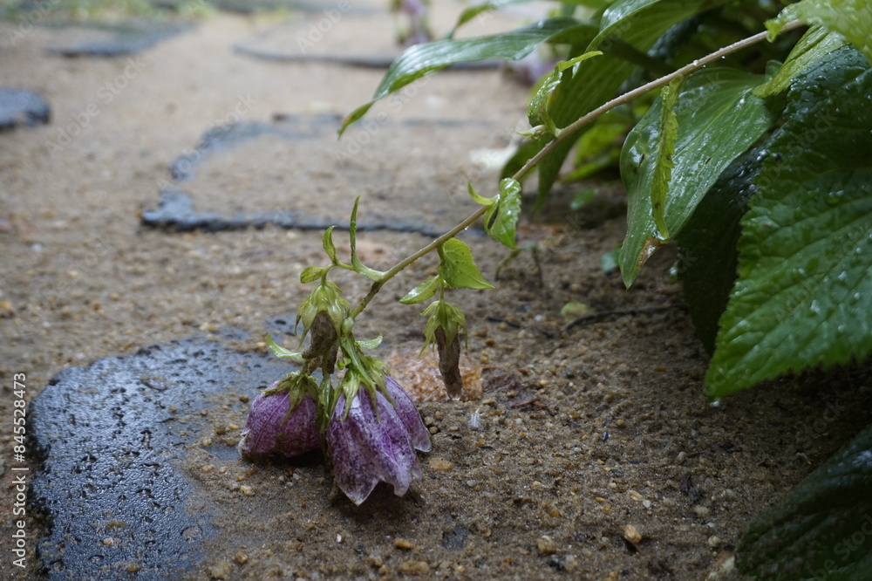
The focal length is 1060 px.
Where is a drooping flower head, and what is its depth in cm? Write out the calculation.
Pixel: (374, 440)
Endpoints: (365, 499), (384, 377)
Apparent size = √((384 − 365)² + (499 − 377)²) = 123 px
True size ≈ 4.7 cm
Distance = focal length × true size ÷ apparent size = 1060 × 4.7 ÷ 123 = 40.5 cm
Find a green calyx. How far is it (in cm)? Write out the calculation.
Pixel: (443, 322)
Endpoints: (420, 352), (457, 308)
Apparent size = √((457 − 420)² + (352 − 308)²) = 57 px
True size ≈ 2.2 cm
Distance = focal length × true size ÷ apparent size = 1060 × 2.2 ÷ 57 = 40.9 cm
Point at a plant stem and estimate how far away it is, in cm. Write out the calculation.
Pixel: (562, 139)
Endpoints: (353, 310), (796, 20)
Apparent size = √((796 − 353)² + (310 − 20)²) = 529 px
True size ≈ 19.9 cm
Distance = focal length × true size ÷ apparent size = 1060 × 19.9 ÷ 529 = 39.9 cm
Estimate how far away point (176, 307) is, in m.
0.57
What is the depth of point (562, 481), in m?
0.42
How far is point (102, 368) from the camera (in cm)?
51.0
